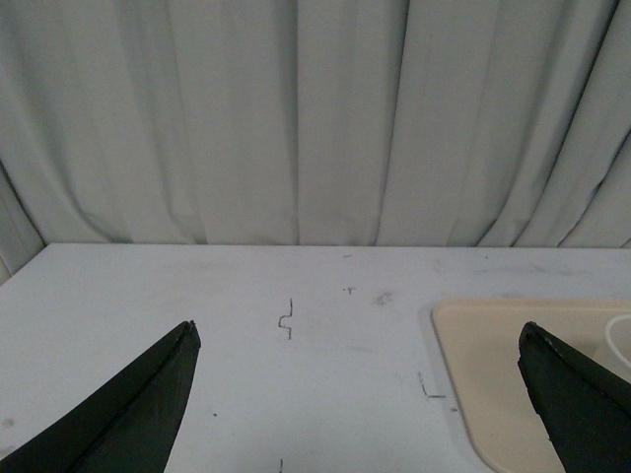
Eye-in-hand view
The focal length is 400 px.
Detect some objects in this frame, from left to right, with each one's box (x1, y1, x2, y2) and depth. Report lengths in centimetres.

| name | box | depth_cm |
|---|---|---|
| gray curtain | [0, 0, 631, 273] | 49.1 |
| white cup | [593, 314, 631, 383] | 32.9 |

